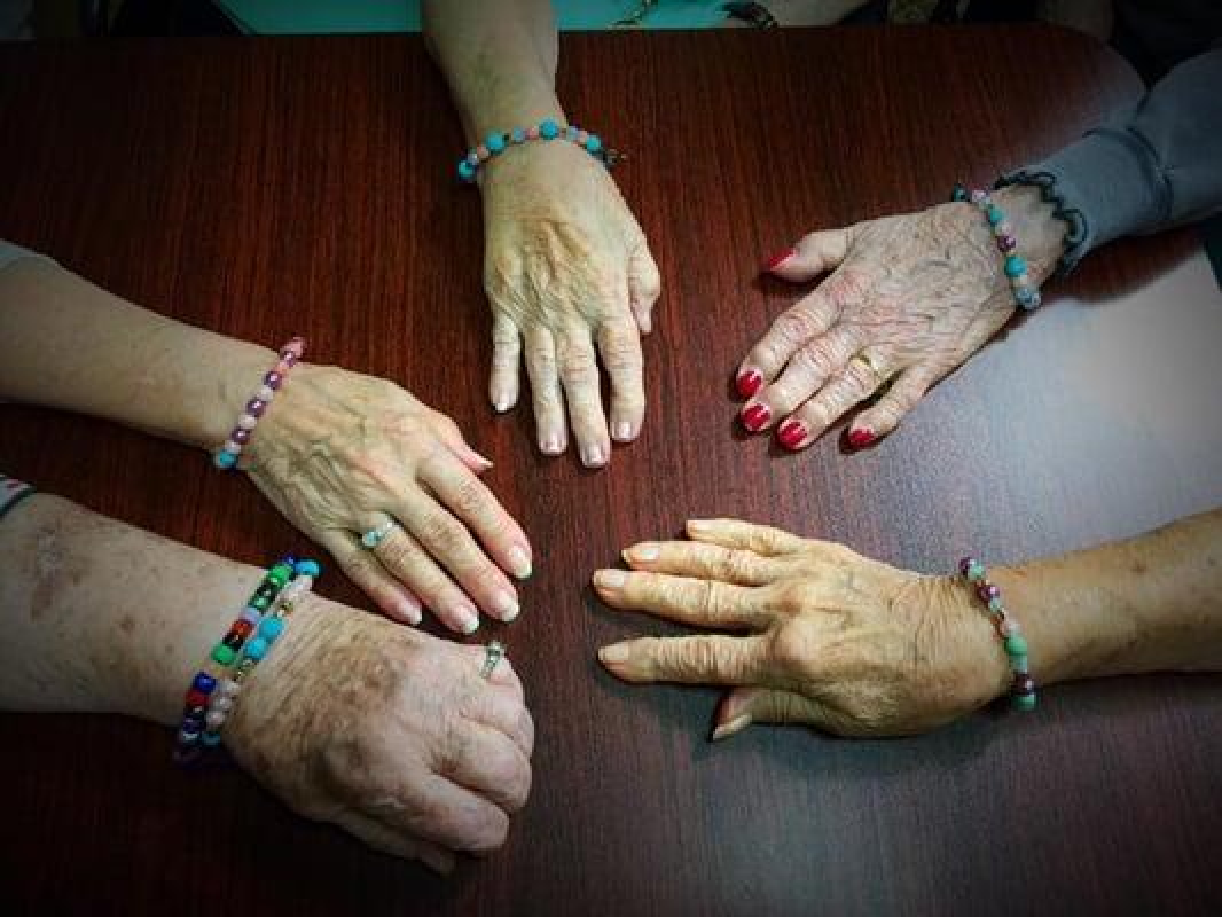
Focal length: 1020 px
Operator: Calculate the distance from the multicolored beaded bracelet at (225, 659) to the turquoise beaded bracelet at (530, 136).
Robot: about 24.2 centimeters
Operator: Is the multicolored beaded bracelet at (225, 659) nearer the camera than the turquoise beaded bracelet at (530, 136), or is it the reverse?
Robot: the multicolored beaded bracelet
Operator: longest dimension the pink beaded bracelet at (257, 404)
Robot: about 5.7 centimeters
